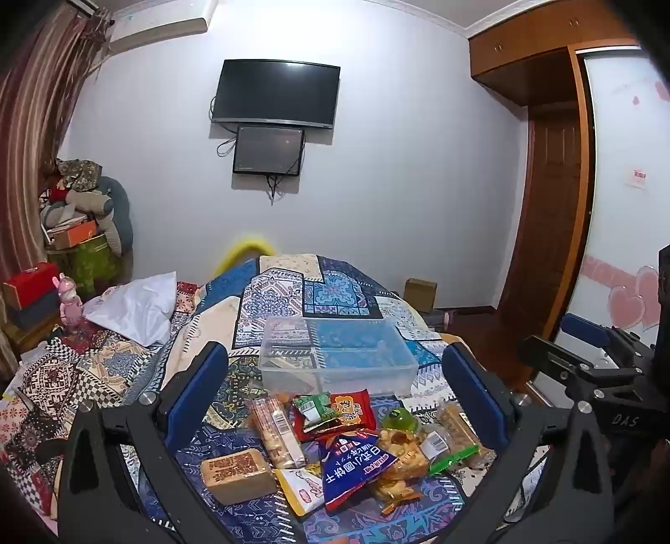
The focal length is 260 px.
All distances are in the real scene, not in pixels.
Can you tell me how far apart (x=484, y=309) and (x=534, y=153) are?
1.540 metres

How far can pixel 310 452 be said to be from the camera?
0.280 metres

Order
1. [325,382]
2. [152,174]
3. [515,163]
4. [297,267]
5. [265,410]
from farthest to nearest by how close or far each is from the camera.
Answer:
[515,163], [152,174], [297,267], [325,382], [265,410]

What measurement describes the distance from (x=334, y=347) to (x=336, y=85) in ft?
4.785

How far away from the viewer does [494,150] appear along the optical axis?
1.660 metres

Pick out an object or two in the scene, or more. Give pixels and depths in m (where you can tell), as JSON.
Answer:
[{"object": "white pillow", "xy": [138, 308], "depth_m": 0.764}, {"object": "blue packet", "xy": [356, 465], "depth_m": 0.218}, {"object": "mounted TV", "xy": [274, 94], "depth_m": 1.208}, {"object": "red packet", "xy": [350, 408], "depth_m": 0.340}, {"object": "clear plastic bin", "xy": [335, 356]}, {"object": "pink toy", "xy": [69, 304]}]

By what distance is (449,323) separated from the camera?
1.493m

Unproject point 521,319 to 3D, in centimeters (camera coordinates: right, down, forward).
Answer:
(158.5, 41.7, 175.5)

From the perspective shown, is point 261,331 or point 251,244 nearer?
point 261,331

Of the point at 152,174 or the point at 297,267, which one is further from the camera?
the point at 152,174

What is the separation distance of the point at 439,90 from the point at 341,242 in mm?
1365

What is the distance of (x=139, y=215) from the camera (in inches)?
51.92

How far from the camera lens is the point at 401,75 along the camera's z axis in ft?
4.443

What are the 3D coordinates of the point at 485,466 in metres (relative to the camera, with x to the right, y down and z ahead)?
(0.215, 0.281, 0.239)

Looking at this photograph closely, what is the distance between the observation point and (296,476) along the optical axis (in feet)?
0.731

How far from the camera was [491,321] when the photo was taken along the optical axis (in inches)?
79.36

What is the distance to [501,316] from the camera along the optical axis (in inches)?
79.24

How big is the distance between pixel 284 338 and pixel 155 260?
1443 millimetres
